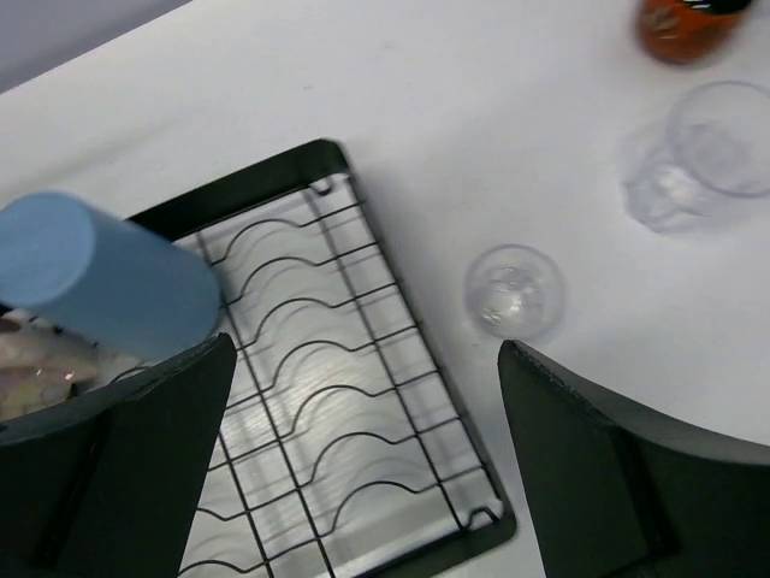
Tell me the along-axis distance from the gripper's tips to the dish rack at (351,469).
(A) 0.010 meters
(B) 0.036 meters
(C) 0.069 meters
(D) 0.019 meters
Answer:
B
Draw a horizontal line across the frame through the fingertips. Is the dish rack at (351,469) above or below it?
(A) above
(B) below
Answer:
B
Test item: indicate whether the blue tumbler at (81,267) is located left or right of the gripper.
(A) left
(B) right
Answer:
A
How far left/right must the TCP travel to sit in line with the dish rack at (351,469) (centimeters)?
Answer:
left by 1.7 centimeters
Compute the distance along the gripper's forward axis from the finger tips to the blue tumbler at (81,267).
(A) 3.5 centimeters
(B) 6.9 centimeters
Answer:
B
